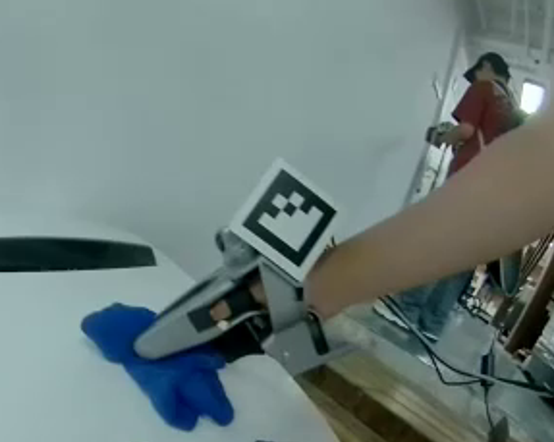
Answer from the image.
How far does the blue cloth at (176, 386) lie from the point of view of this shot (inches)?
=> approximately 7.9 in
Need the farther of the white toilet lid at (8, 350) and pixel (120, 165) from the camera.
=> pixel (120, 165)
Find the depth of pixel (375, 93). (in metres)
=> approximately 1.319 m
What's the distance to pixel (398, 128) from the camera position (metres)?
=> approximately 1.624 m
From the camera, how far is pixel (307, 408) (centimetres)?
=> approximately 28.1 cm
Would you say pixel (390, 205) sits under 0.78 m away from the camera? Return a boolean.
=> false
